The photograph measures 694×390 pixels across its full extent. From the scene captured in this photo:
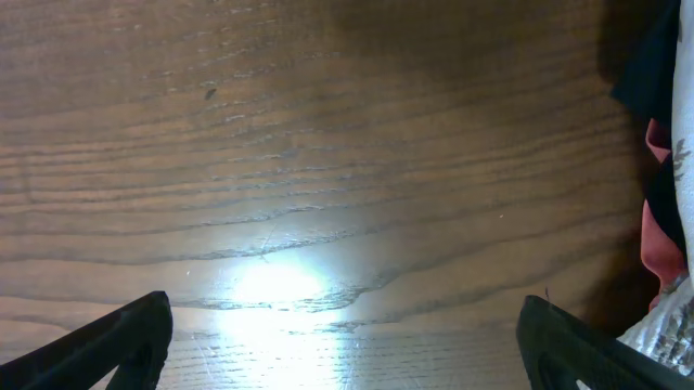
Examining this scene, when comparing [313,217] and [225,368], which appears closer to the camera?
[313,217]

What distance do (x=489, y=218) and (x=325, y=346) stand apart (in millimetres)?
110

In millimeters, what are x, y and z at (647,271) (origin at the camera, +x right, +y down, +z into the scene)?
(149, 38, 170)

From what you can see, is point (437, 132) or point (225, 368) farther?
point (225, 368)

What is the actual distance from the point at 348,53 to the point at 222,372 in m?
0.185

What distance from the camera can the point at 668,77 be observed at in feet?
0.469

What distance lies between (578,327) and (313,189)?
0.401 ft

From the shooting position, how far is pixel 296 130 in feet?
0.551

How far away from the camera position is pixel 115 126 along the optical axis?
0.173 metres

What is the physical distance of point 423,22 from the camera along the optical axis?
0.506ft

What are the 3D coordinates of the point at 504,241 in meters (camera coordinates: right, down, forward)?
(0.079, 0.023, 0.172)

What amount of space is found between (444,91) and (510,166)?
47 millimetres

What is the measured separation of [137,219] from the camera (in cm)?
18.3

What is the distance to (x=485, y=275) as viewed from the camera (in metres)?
0.177

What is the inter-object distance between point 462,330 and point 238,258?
0.124 meters

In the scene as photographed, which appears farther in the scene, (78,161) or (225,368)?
(225,368)

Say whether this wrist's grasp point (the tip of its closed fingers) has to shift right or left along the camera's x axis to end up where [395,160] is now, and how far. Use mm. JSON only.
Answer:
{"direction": "right", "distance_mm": 25}

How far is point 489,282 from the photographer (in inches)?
6.98

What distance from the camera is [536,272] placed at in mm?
175

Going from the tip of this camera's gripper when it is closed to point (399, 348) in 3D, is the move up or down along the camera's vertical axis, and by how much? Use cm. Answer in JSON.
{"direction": "down", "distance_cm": 4.9}

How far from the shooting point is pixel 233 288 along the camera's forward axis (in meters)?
0.188

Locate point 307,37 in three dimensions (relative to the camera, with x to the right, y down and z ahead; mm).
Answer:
(-16, -71, 159)

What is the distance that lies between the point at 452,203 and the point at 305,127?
0.080 meters

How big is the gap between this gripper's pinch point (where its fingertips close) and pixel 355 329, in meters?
0.101

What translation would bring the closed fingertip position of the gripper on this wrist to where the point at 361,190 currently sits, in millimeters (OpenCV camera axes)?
(9, -37, 77)
